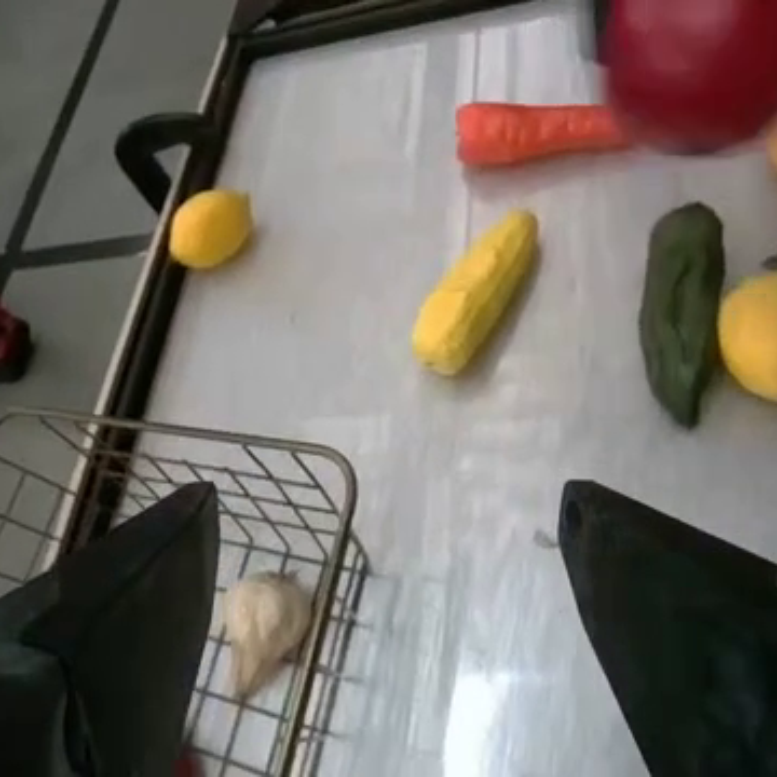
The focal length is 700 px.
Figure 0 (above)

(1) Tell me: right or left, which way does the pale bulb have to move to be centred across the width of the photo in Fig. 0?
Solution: right
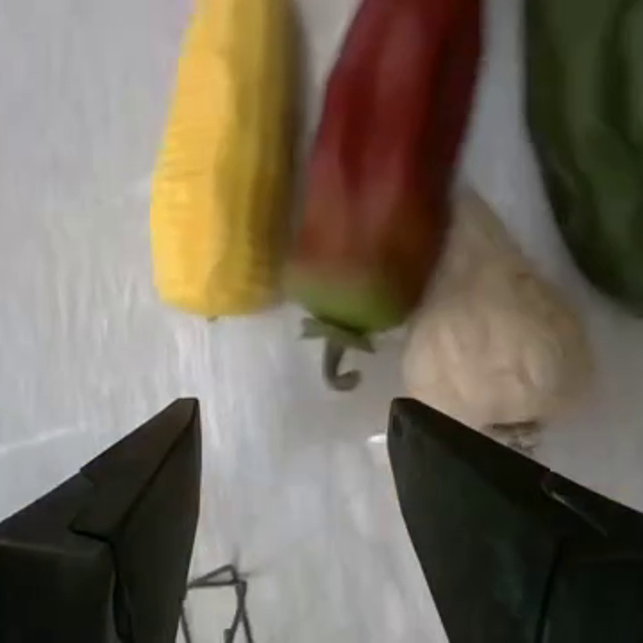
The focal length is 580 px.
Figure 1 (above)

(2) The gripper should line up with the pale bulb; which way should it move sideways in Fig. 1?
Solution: right
